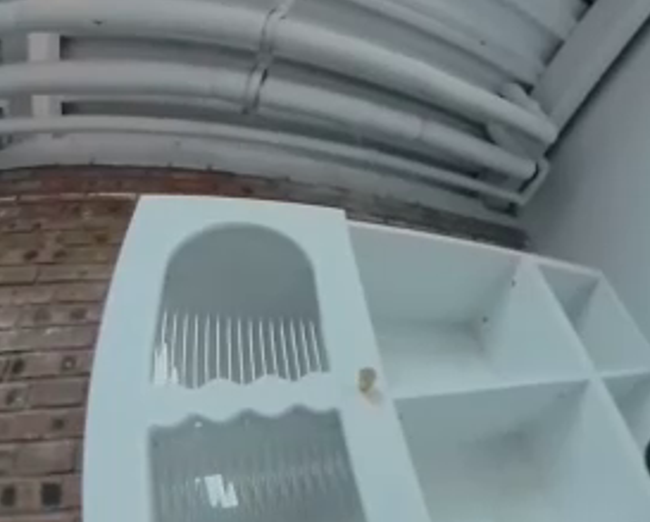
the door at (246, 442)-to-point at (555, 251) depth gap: 93.3 cm.
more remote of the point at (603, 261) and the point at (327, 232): The point at (603, 261).
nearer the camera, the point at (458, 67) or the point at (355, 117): The point at (355, 117).
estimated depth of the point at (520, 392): 45.5 cm.
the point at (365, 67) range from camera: 102.0 cm.
